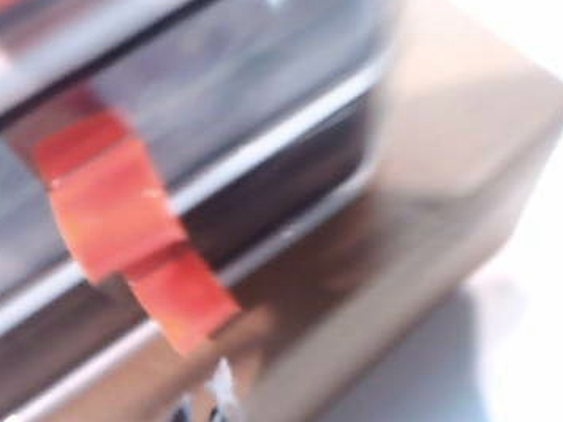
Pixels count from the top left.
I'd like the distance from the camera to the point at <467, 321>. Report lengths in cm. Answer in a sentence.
The point at <467, 321> has a depth from the camera of 26.2 centimetres.

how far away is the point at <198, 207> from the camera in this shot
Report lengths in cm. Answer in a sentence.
From where the picture was taken, the point at <198, 207> is about 14.8 centimetres away.

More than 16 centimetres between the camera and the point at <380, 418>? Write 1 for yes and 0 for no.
1

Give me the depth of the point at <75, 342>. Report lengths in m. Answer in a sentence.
The range from the camera to the point at <75, 342> is 0.161 metres.

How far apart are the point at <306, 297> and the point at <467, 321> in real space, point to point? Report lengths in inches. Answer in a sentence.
A string stretched from the point at <306, 297> to the point at <467, 321> would measure 4.1 inches.

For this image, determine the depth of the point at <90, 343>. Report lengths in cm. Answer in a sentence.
From the lens, the point at <90, 343> is about 16.6 centimetres away.

